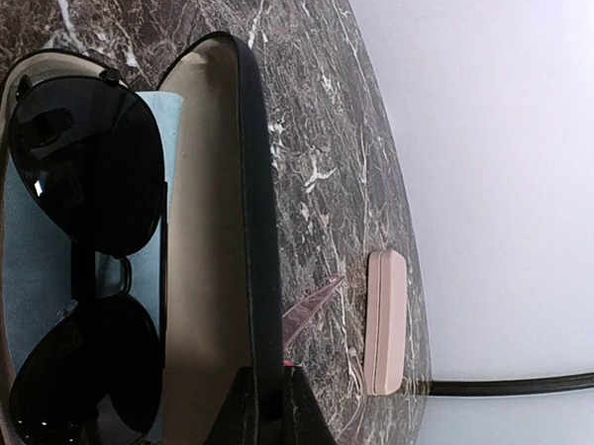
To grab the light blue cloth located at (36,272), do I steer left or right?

Left.

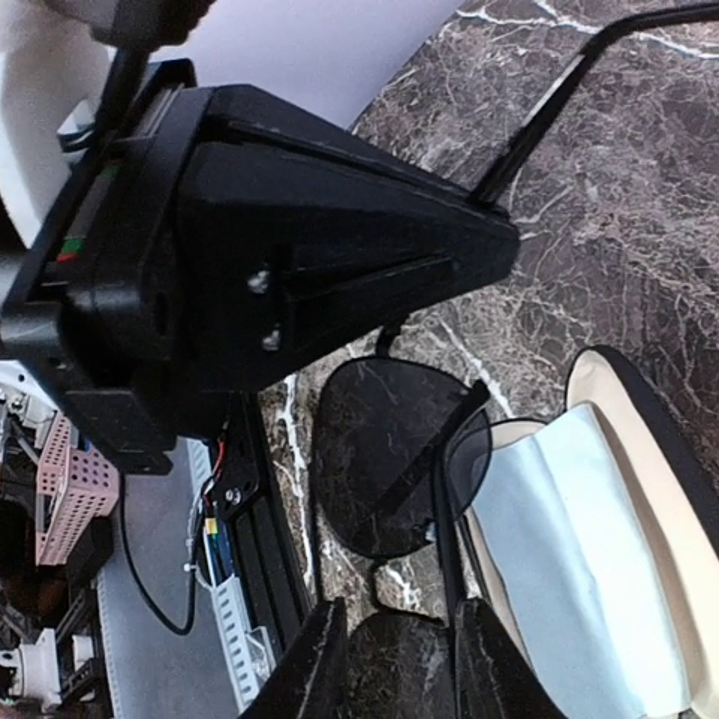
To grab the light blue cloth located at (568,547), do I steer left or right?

Right.

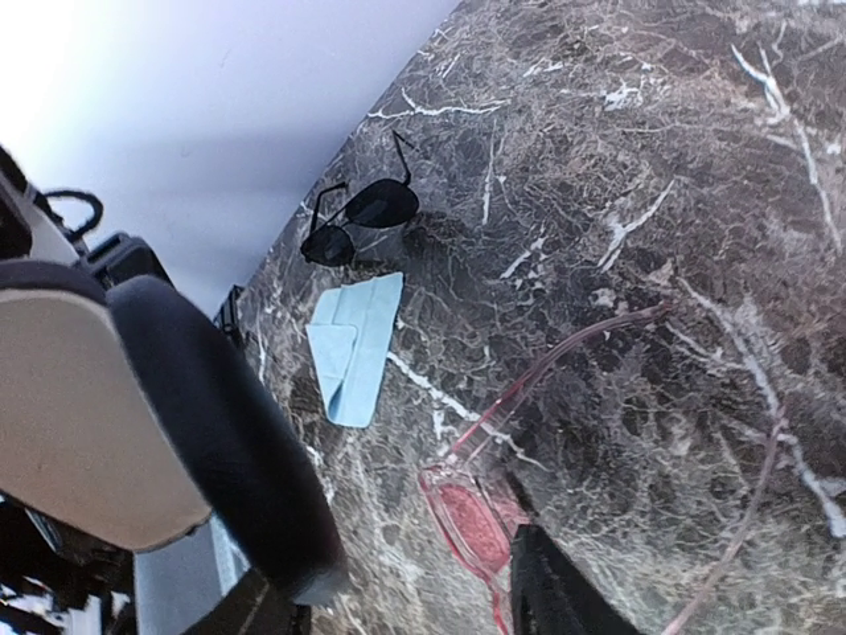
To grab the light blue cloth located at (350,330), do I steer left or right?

Left.

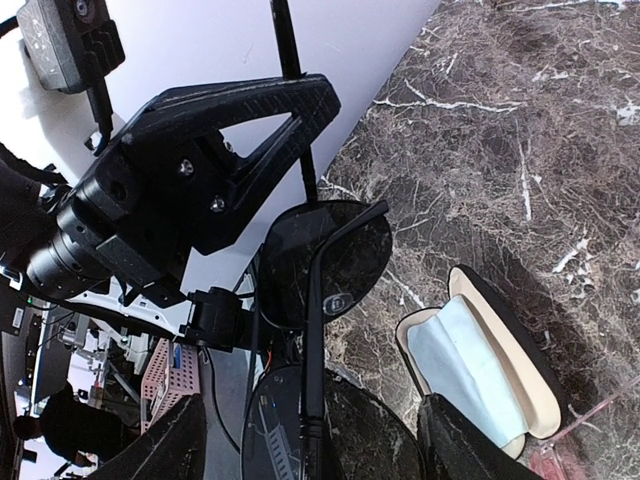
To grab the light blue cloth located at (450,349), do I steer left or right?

Right.

